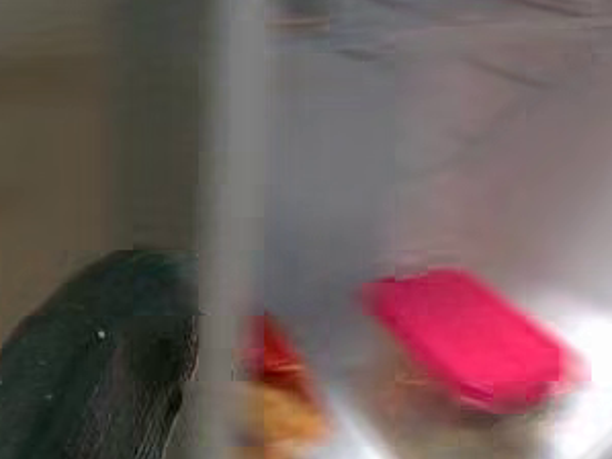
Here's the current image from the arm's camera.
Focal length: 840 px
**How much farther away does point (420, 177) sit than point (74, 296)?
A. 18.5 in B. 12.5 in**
A. 18.5 in

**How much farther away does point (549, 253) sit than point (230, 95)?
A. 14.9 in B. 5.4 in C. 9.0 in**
A. 14.9 in

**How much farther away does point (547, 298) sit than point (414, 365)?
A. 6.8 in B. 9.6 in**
A. 6.8 in

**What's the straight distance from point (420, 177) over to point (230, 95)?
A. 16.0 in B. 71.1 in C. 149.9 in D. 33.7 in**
A. 16.0 in

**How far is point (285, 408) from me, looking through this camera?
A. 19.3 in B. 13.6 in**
B. 13.6 in

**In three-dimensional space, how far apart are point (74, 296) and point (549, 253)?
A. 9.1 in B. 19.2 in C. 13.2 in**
B. 19.2 in

